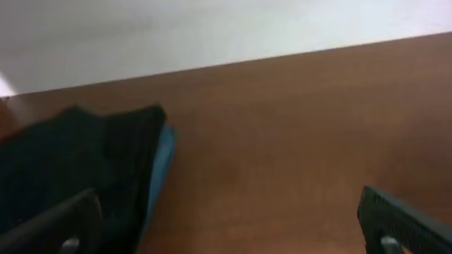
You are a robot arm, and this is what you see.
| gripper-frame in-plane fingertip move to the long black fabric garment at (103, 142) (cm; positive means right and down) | (-17.2, 12.6) |
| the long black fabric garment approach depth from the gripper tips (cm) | 22.6 |
